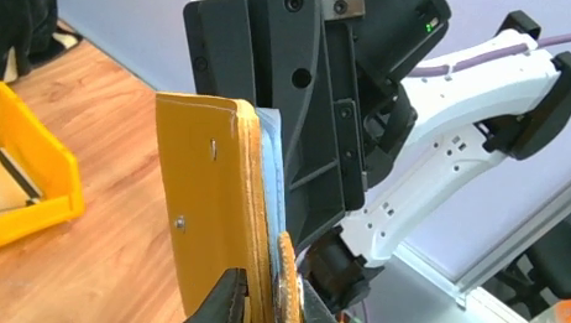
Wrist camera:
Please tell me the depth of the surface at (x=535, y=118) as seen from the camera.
approximately 0.505 m
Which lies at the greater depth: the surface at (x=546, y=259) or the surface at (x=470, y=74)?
the surface at (x=546, y=259)
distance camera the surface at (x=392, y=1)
approximately 0.296 m
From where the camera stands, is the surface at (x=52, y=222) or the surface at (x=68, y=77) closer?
the surface at (x=52, y=222)
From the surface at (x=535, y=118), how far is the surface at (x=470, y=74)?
approximately 0.111 m
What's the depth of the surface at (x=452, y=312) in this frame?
approximately 0.910 m
